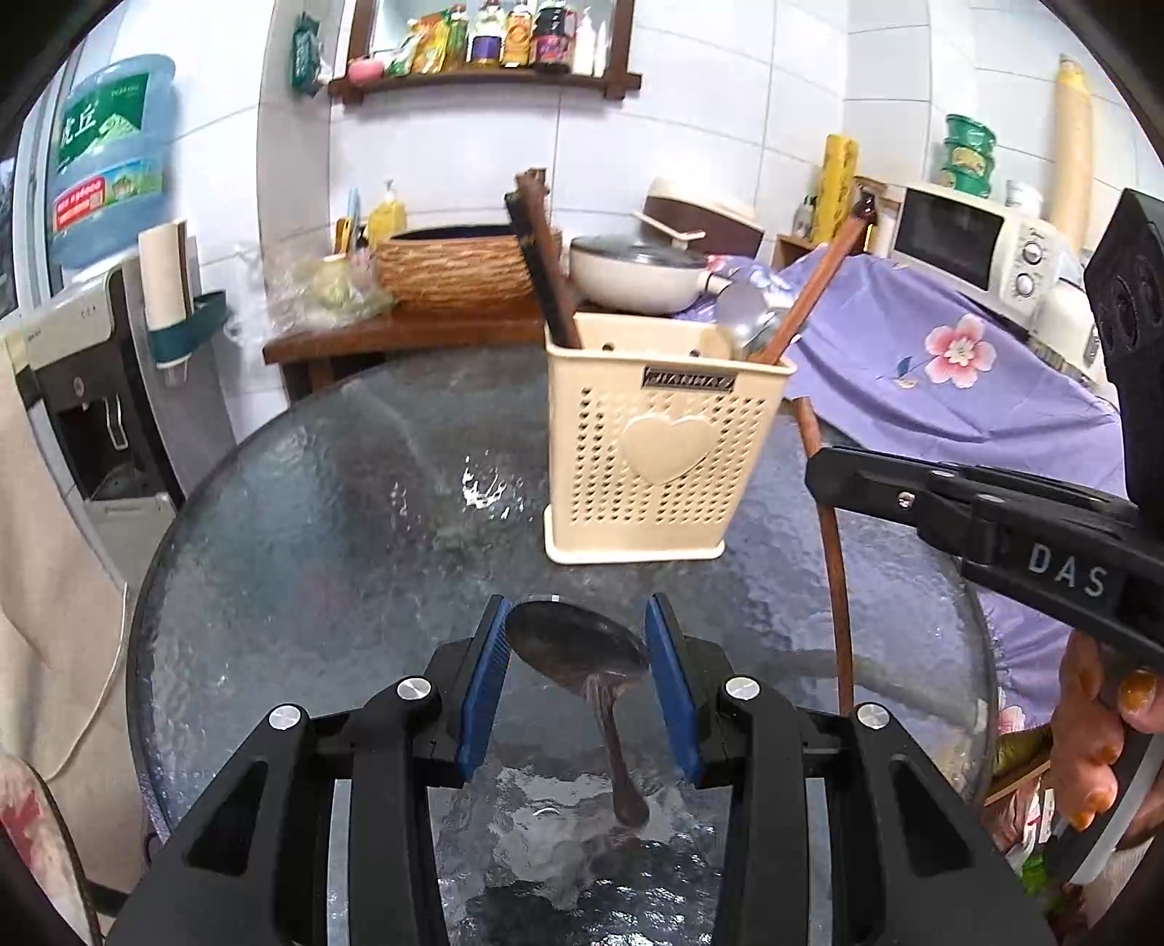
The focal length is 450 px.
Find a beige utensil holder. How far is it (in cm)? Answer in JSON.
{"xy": [660, 425], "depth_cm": 24.5}
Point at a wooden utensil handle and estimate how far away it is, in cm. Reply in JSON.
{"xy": [846, 238], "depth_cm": 20.5}
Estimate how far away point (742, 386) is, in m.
0.23
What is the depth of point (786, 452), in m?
0.46
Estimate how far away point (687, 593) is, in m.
0.30
